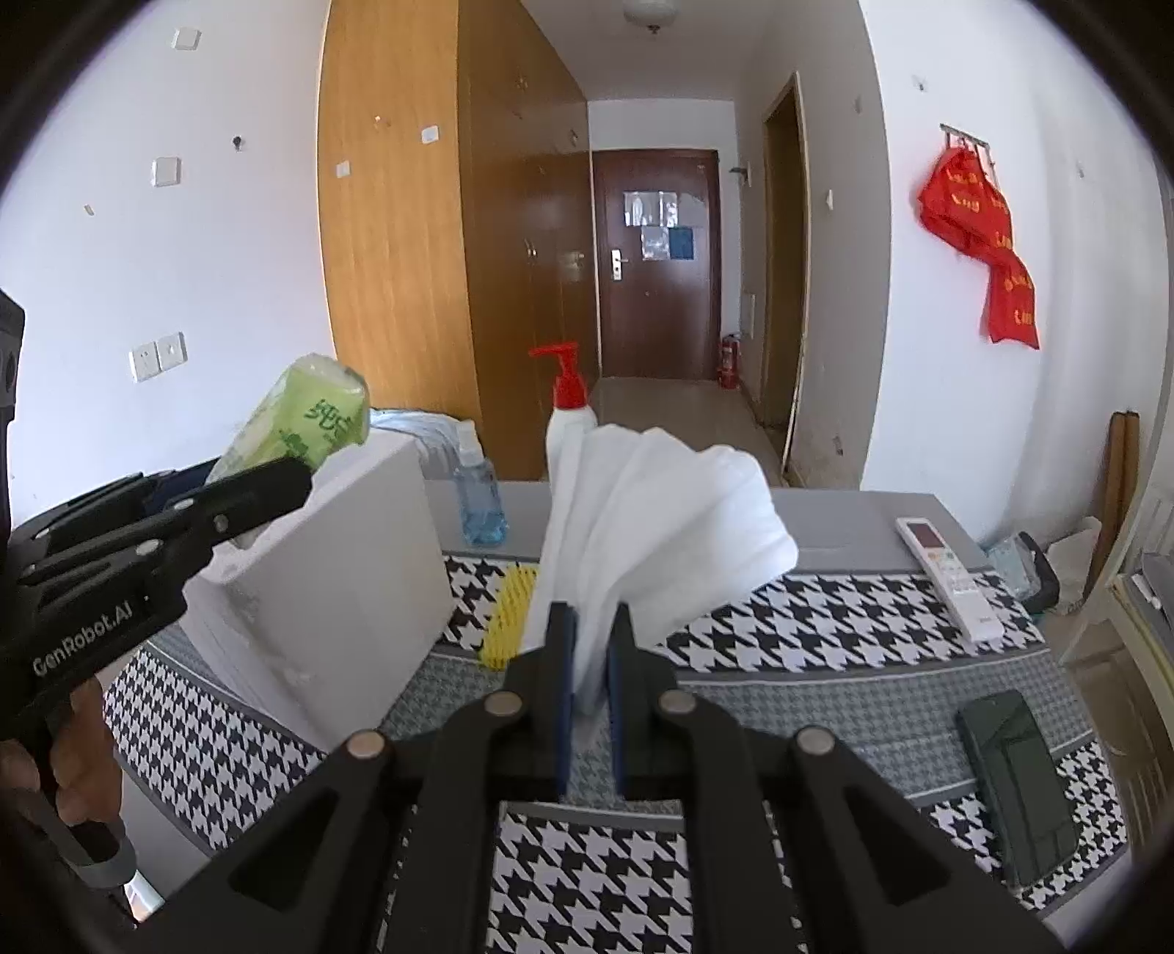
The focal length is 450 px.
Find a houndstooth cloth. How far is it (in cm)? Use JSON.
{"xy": [808, 624], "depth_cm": 33.2}
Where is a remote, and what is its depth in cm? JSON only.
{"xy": [947, 573], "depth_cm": 32.9}
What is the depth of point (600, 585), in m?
0.121
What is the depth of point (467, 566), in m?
0.428
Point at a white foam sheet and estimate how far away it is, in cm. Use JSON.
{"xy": [661, 514], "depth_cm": 12.7}
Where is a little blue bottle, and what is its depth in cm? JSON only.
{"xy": [478, 500], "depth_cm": 43.7}
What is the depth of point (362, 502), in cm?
24.7
